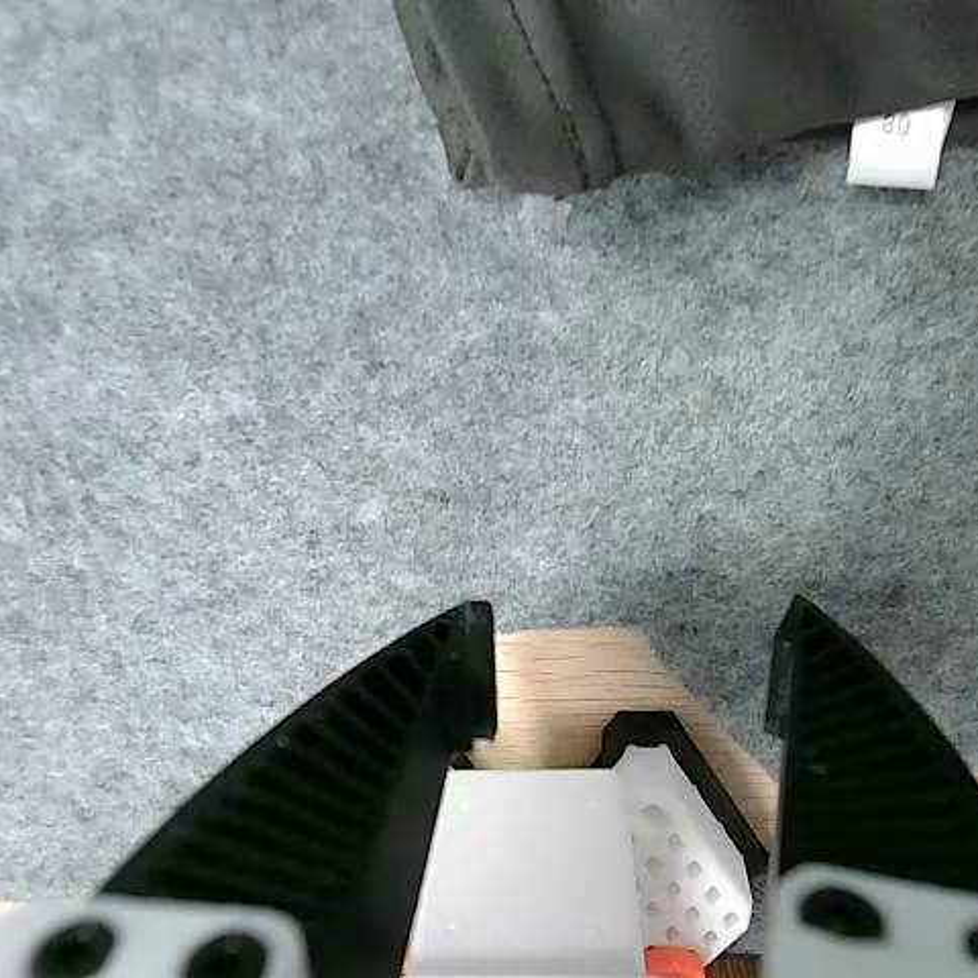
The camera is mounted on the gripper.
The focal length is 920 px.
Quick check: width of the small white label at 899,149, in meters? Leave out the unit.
0.016
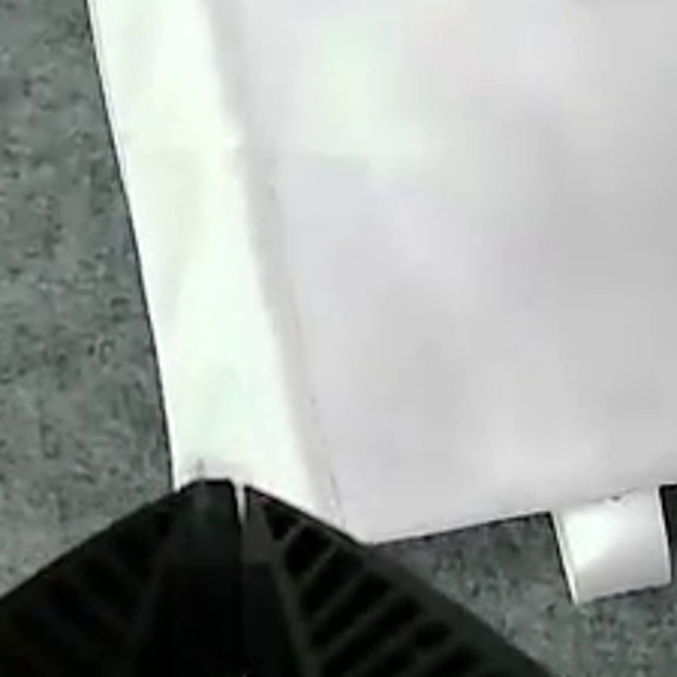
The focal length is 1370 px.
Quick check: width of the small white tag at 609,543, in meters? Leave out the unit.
0.015
